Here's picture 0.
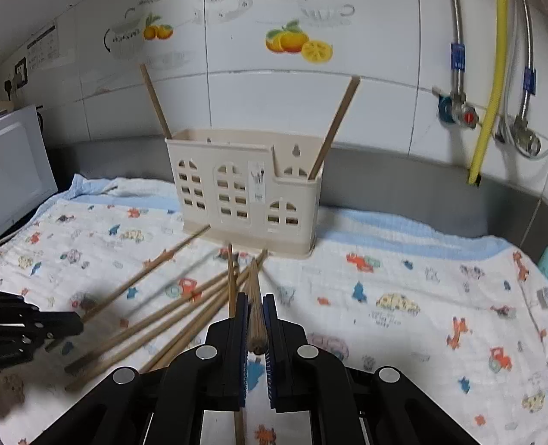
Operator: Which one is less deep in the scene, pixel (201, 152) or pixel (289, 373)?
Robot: pixel (289, 373)
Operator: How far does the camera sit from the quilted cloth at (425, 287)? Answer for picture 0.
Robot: 29.2 cm
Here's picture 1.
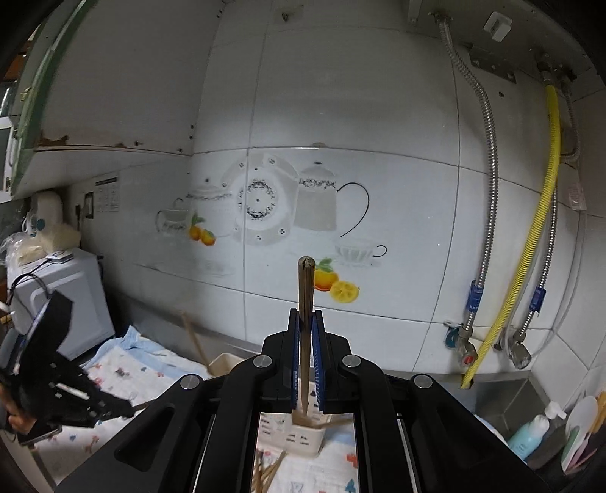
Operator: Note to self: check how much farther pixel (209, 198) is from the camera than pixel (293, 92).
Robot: 8.2 cm
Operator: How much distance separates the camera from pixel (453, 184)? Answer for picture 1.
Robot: 27.8 cm
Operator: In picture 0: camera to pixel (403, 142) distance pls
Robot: 37.1 cm
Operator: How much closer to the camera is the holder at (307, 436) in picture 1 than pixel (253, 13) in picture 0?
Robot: 4.5 cm
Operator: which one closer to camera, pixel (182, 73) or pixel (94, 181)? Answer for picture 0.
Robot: pixel (182, 73)
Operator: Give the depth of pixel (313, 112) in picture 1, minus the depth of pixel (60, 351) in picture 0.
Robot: 11.7 cm
